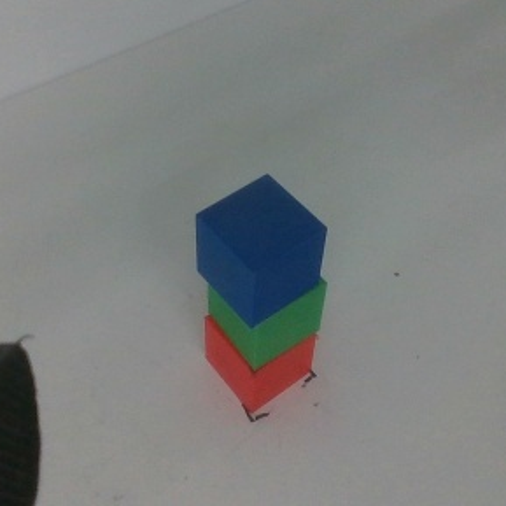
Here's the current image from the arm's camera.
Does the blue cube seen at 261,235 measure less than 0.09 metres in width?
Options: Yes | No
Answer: Yes
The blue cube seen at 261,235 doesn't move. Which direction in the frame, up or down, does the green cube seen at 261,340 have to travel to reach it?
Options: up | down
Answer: up
